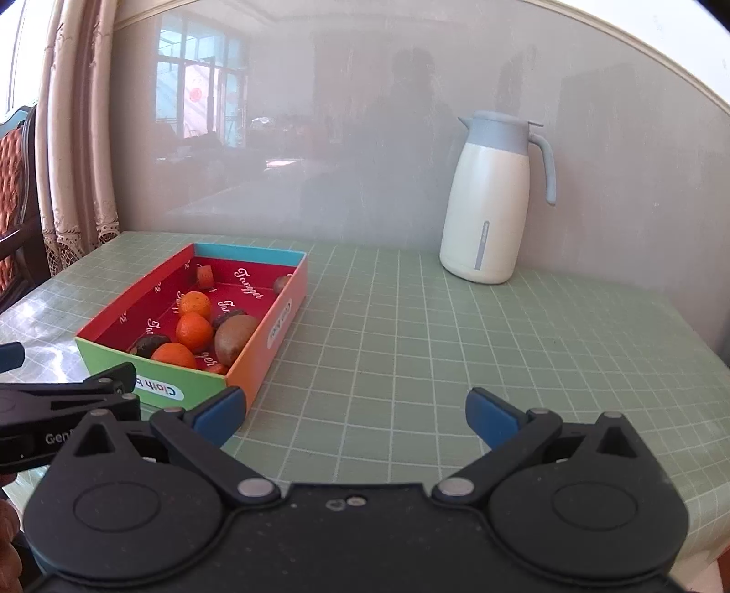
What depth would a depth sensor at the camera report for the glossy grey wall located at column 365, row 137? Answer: 54.9 cm
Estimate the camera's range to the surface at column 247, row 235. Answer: 66.6 cm
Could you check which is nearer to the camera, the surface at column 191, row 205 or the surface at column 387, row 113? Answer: the surface at column 387, row 113
